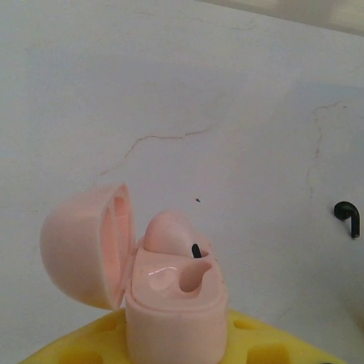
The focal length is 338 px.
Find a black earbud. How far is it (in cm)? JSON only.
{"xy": [354, 217], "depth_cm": 27.9}
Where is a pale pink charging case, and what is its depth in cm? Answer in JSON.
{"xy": [173, 321], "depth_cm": 5.8}
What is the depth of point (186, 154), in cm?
27.7
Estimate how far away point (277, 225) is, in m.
0.26
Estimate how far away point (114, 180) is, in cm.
23.8
